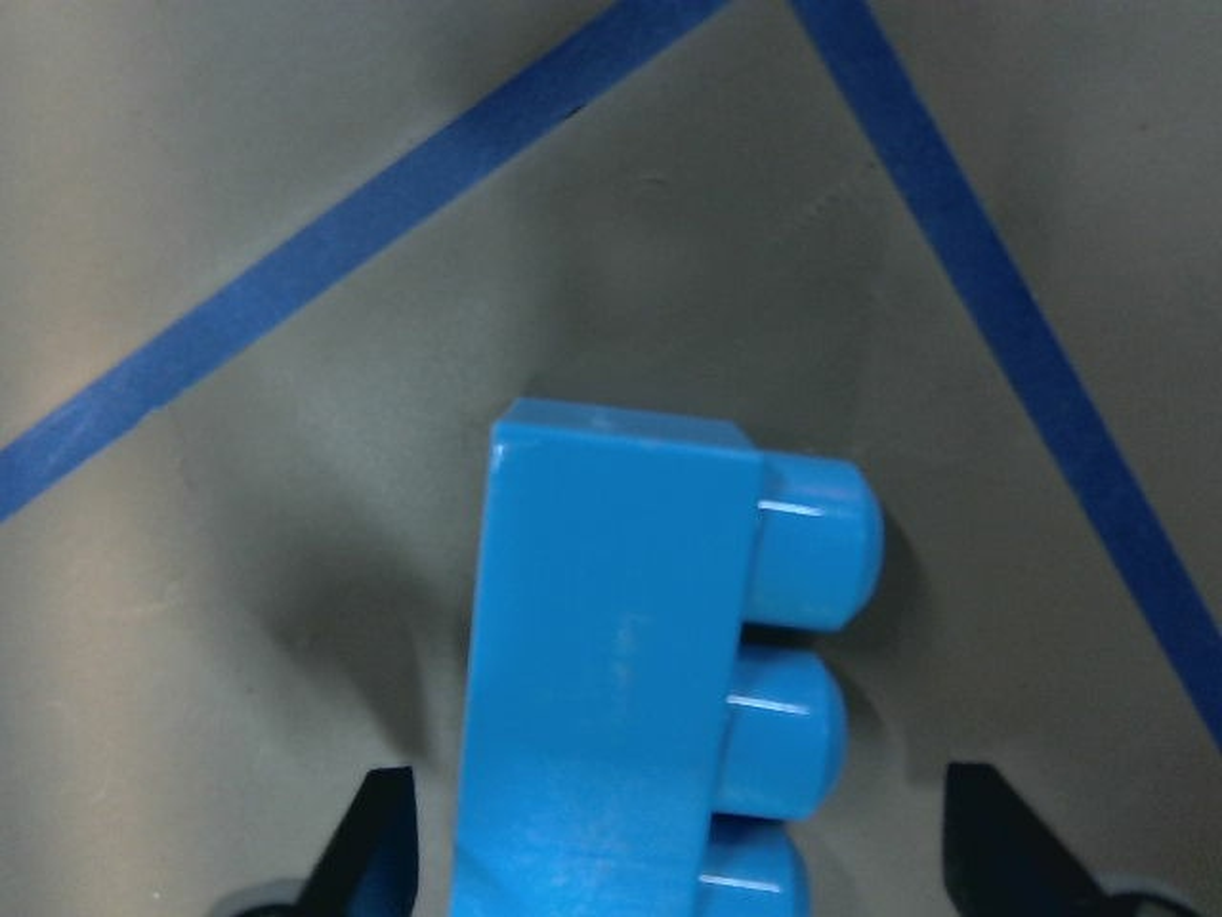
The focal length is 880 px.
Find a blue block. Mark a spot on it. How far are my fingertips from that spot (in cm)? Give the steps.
Where the fingertips would meet: pixel (684, 779), depth ≈ 16.0 cm
Blue block: pixel (642, 533), depth ≈ 11.9 cm
Ahead = object depth - fingertip depth = 11.9 - 16.0 = -4.1 cm
Right of the fingertips ≈ -0.9 cm
Down from the fingertips ≈ -4.8 cm
Total distance = √(ahead² + right² + down²) = √((-4.1)² + (-0.9)² + (-4.8)²) = 6.4 cm
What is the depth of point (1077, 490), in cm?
15.1
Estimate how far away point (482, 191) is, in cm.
14.3
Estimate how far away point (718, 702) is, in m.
0.124
